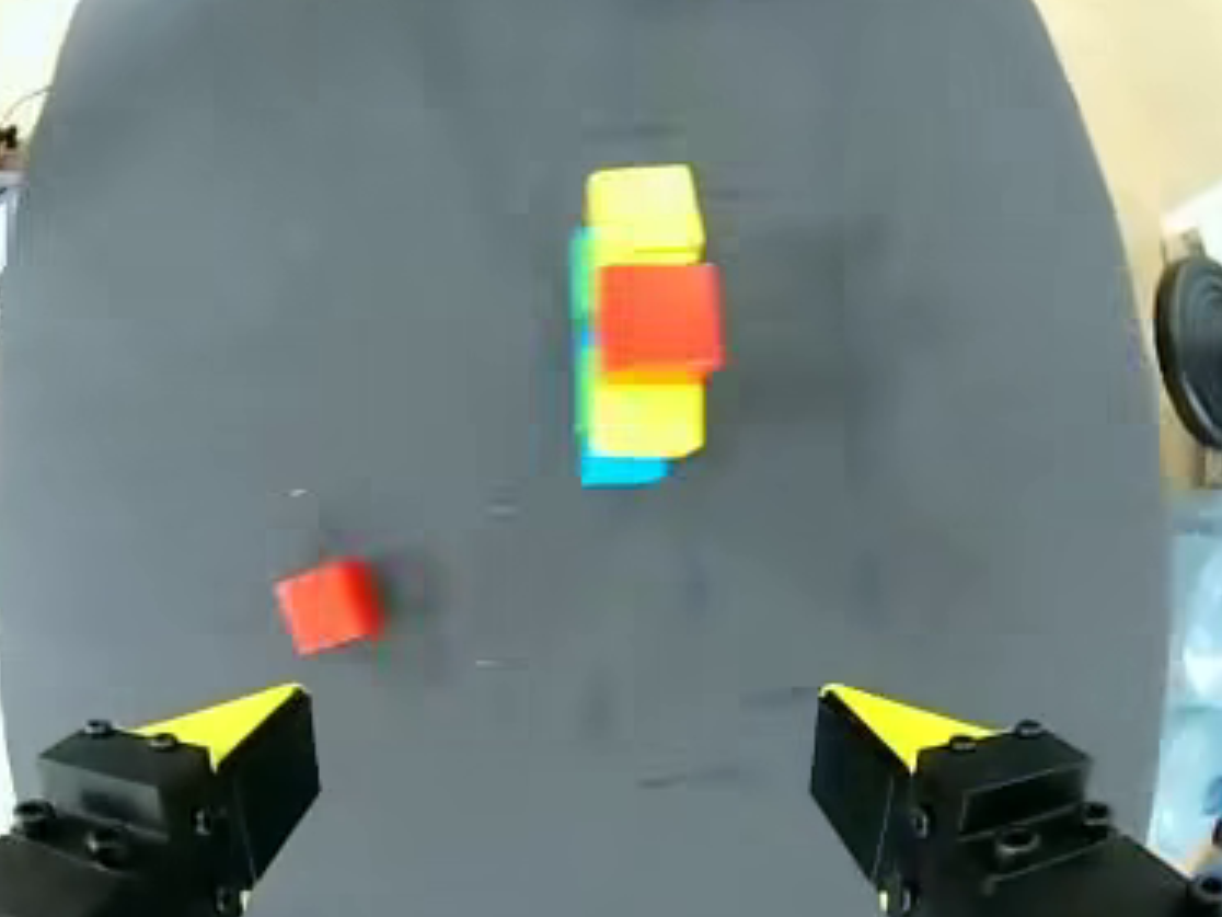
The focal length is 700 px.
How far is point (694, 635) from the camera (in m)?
0.288
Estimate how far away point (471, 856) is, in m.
0.275
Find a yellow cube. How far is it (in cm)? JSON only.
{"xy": [638, 205], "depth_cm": 21.5}
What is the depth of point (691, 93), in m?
0.316
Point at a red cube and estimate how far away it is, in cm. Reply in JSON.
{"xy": [330, 606], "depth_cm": 25.6}
